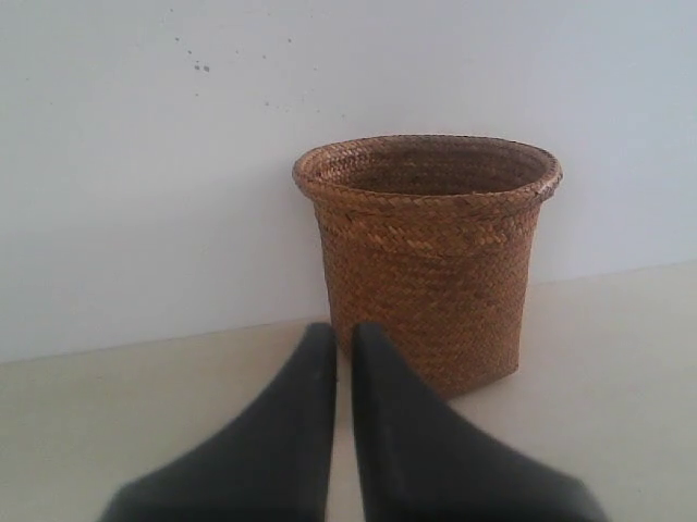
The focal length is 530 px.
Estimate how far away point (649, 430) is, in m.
0.504
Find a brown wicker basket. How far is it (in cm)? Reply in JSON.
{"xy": [427, 218], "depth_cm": 43.0}
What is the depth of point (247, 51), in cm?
57.8
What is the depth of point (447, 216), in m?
0.427
